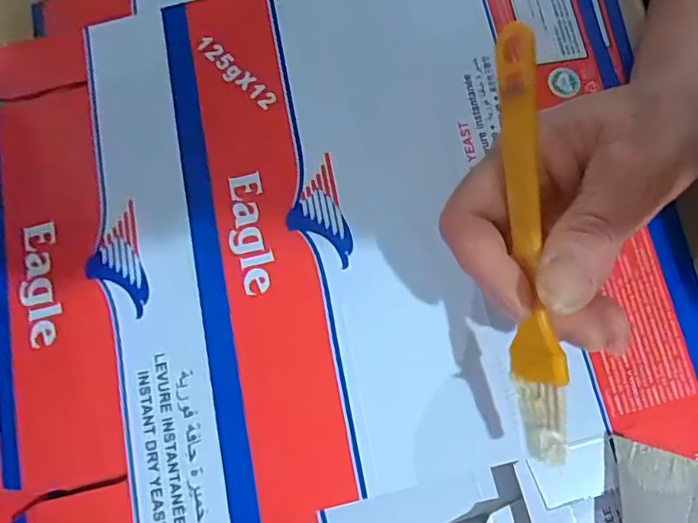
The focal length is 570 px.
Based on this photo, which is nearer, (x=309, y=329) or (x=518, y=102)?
(x=518, y=102)

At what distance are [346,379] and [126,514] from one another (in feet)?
0.32

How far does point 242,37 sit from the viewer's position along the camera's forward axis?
10.98 inches

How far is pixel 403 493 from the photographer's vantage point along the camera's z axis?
8.68 inches

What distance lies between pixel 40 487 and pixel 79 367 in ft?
0.16

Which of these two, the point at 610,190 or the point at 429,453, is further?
the point at 429,453

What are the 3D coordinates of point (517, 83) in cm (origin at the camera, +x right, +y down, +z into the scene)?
(5.2, -5.5, 16.9)

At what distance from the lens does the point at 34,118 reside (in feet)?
0.96

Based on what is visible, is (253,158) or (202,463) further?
(253,158)

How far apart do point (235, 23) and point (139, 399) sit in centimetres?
17.3

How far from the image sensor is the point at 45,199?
0.28 meters

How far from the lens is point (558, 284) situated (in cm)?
16.0

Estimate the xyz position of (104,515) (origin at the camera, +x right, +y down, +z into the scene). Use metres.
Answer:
(-0.091, 0.099, 0.245)

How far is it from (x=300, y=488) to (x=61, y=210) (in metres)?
0.16

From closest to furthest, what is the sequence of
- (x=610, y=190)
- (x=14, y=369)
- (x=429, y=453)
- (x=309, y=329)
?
(x=610, y=190) → (x=429, y=453) → (x=309, y=329) → (x=14, y=369)

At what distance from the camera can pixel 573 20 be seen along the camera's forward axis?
26.0cm

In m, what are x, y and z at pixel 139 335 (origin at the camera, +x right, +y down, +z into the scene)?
(-0.083, 0.030, 0.257)

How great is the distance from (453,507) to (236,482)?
0.281 ft

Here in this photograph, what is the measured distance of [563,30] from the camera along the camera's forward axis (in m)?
0.26

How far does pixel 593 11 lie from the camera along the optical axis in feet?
0.88

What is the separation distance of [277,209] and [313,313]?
0.161ft

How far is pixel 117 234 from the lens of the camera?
0.27 metres

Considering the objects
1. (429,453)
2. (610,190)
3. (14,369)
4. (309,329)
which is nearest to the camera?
(610,190)
